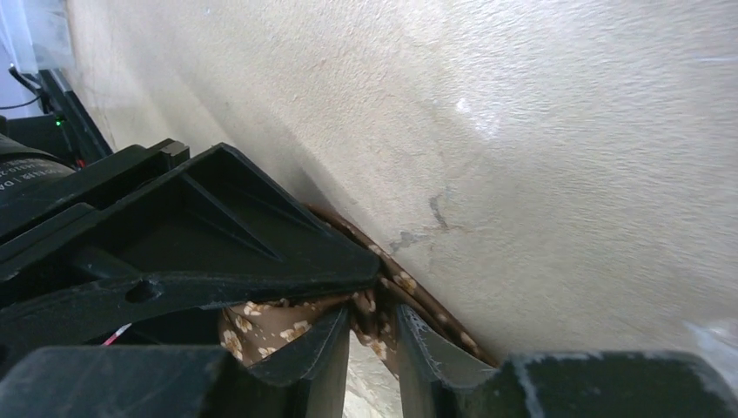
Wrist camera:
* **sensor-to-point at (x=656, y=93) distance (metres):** 0.079
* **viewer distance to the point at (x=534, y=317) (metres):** 0.117
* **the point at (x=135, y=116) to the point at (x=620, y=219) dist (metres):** 0.351
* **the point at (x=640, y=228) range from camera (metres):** 0.089
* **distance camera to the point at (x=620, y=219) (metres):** 0.092
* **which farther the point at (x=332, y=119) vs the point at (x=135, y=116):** point at (x=135, y=116)
